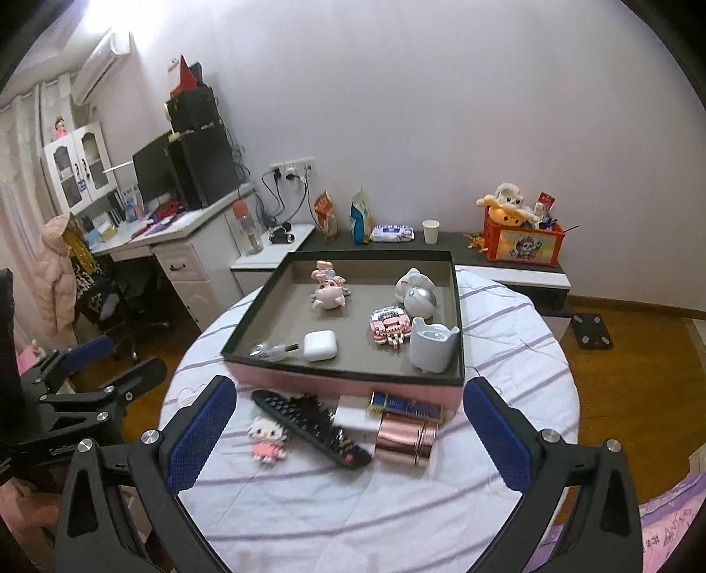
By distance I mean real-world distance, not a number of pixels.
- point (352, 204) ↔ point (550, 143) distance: 94 cm
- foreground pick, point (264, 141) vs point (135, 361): Point (264, 141)
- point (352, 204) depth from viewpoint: 110 cm
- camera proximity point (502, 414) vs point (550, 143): Point (502, 414)
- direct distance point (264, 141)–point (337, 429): 134 cm
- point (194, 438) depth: 7 cm
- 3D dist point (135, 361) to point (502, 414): 198 cm
